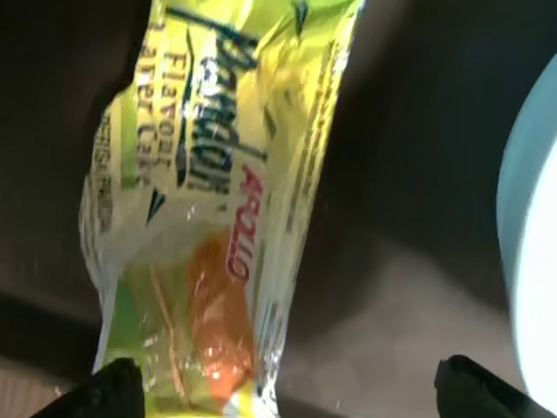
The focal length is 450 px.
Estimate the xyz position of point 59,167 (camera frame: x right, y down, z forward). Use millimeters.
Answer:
(-60, -11, 123)

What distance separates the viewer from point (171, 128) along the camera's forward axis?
0.100 meters

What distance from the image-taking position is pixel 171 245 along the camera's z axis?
105 millimetres

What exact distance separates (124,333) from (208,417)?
0.096 feet

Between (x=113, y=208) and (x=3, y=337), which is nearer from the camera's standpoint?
(x=113, y=208)

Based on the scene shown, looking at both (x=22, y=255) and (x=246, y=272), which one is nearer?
(x=246, y=272)

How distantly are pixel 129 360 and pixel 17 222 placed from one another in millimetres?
66

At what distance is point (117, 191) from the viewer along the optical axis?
10.6 cm

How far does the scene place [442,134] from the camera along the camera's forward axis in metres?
0.106

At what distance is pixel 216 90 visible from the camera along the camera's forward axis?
98mm

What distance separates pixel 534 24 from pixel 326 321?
0.089 metres

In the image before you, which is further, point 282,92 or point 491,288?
point 491,288

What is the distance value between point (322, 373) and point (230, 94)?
0.086m

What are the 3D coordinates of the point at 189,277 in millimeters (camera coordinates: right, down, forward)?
(-21, 16, 105)

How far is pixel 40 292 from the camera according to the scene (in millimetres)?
138

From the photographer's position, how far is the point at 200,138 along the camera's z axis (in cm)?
10.0

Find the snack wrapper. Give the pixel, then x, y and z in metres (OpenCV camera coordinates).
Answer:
[208,208], at (-0.016, 0.000, 0.103)

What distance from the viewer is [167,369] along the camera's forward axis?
0.108 m
